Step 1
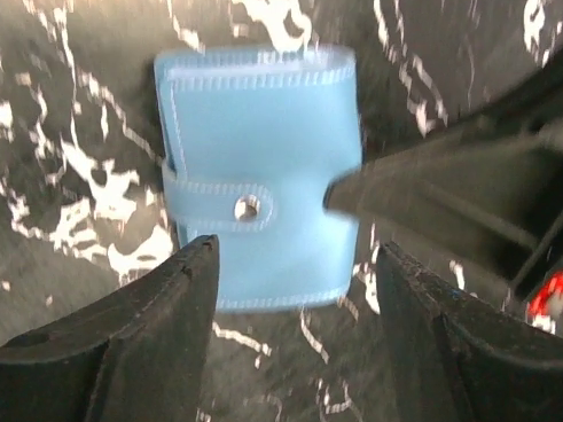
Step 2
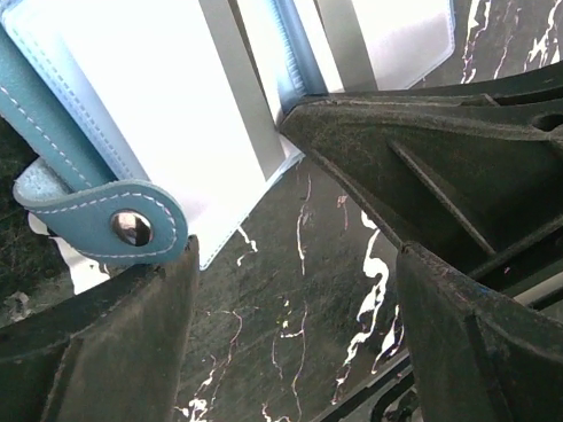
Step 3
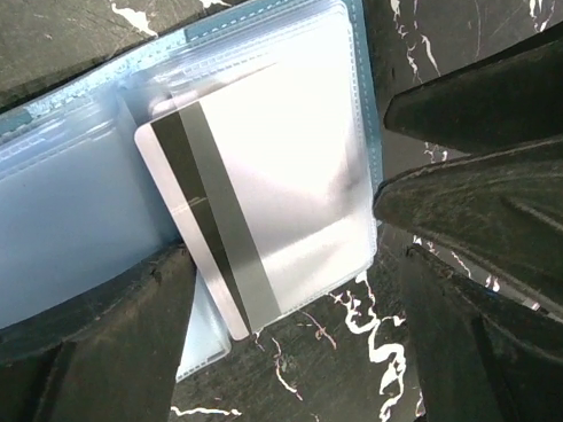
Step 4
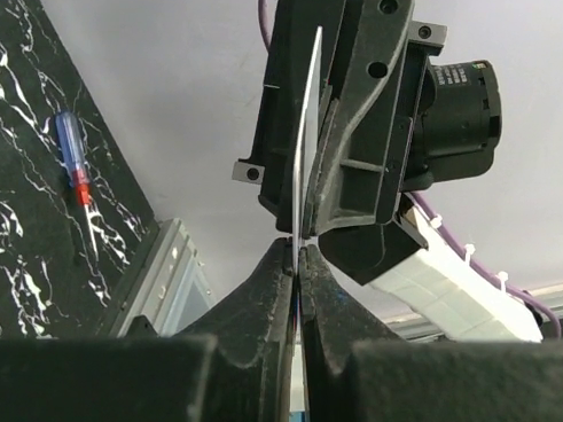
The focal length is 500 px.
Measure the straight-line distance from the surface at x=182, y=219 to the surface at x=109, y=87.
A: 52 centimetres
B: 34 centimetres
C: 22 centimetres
C
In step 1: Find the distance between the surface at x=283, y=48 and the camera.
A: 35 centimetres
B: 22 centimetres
B
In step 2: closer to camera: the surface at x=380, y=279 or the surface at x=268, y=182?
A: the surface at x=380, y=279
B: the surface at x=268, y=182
B
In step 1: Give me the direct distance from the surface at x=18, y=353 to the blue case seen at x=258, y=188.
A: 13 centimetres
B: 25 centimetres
A
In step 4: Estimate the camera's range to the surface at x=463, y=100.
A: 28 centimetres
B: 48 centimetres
A
